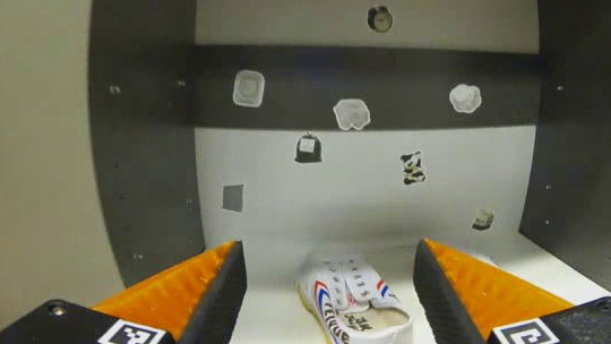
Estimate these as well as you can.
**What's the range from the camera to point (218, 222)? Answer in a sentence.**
Relative to the camera, point (218, 222) sits at a depth of 50.7 cm.

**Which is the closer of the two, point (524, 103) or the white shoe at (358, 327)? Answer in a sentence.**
Of the white shoe at (358, 327) and point (524, 103), the one nearer the lens is the white shoe at (358, 327).

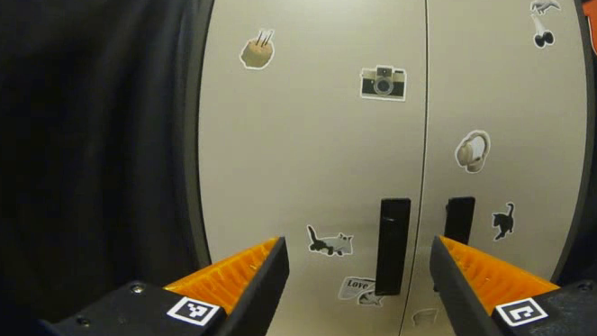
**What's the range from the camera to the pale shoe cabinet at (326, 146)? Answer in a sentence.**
Relative to the camera, the pale shoe cabinet at (326, 146) sits at a depth of 29.0 cm.

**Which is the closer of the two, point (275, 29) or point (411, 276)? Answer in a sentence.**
Of point (411, 276) and point (275, 29), the one nearer the lens is point (275, 29).

